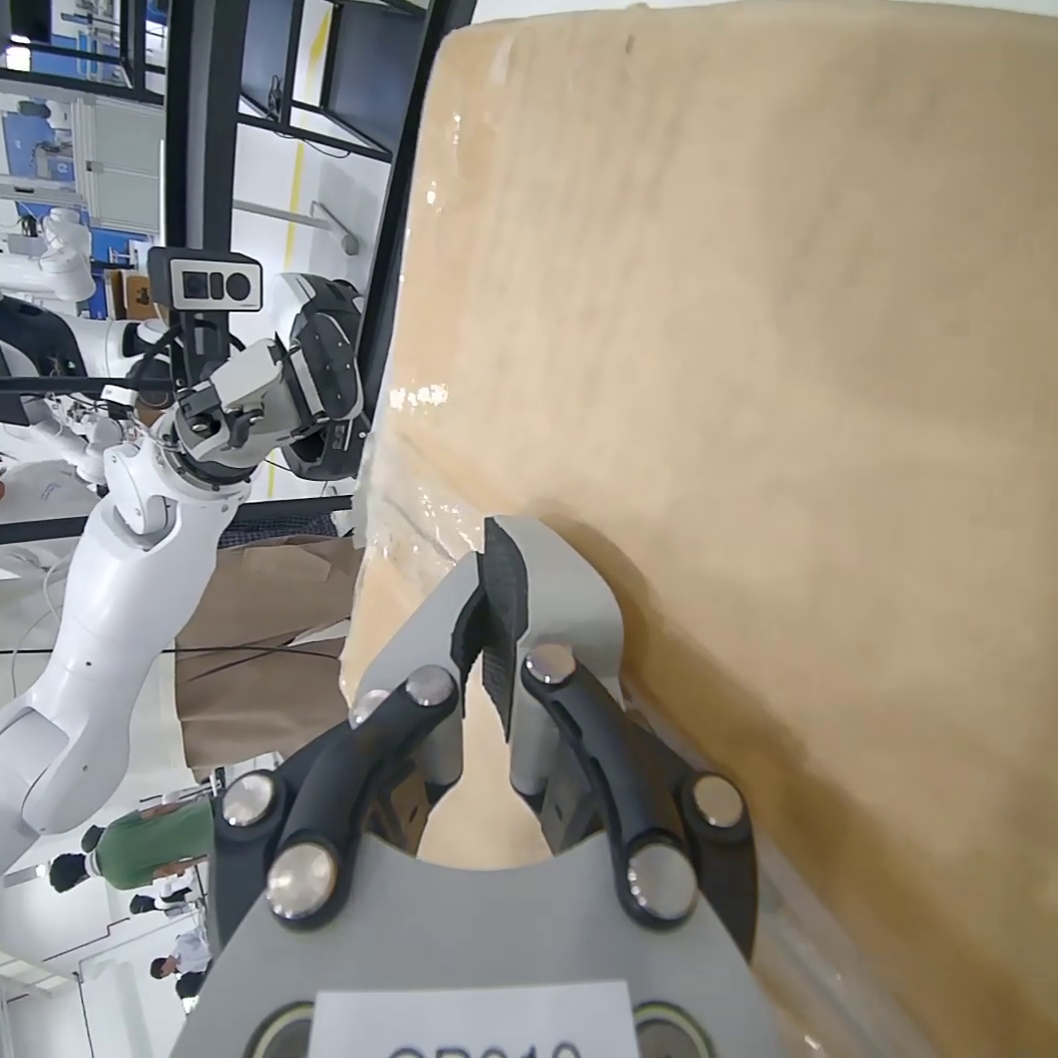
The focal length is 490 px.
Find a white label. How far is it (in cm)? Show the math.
Position in the image: (553, 1019)
Edges: (314, 1019), (632, 1019)
Apparent size = 632 - 314 = 318 px
Real size ≈ 3.3 cm
Distance from the camera = focal length · real size / apparent size = 490 · 3.3 / 318 = 5.1 cm
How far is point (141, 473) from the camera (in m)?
0.36
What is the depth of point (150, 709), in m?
0.66
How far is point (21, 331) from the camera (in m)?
1.18
